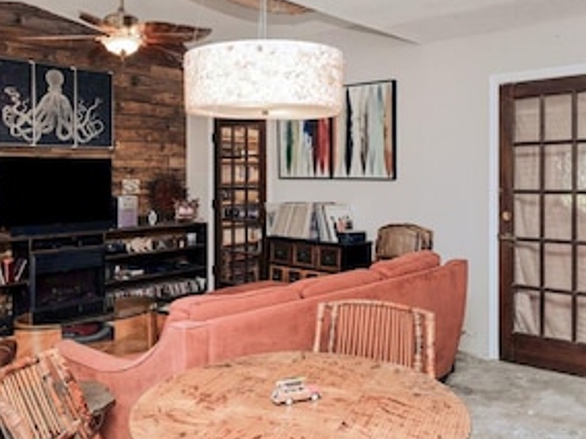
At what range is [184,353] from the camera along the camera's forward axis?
248cm

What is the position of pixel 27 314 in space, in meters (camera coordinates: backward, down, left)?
(-5.39, 0.77, 2.16)

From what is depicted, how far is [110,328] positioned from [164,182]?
9.20 feet

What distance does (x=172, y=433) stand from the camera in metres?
1.72

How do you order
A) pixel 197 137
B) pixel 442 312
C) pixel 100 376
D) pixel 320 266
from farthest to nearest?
pixel 197 137 > pixel 320 266 > pixel 442 312 > pixel 100 376

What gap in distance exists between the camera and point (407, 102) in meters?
5.63

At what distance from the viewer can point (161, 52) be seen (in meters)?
6.38

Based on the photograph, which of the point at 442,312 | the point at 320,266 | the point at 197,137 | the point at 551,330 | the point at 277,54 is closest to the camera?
the point at 277,54

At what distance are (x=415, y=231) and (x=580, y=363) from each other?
5.00 feet

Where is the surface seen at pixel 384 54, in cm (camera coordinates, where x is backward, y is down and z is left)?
(-574, -136, -75)

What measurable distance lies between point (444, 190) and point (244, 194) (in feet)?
7.59

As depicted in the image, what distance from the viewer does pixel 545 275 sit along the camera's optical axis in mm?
4873

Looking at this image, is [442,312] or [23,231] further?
[23,231]

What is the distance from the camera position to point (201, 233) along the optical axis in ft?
22.6

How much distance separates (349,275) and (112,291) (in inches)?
132

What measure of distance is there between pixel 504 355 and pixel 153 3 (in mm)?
3733

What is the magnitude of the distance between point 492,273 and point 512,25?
1769 millimetres

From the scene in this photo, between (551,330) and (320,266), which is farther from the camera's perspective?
(320,266)

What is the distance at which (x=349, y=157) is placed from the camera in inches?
237

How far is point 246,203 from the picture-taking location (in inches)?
275

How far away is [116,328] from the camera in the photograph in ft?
12.8

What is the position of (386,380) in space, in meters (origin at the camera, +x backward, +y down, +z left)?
(-2.18, 0.52, -0.30)

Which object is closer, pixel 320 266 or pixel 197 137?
pixel 320 266
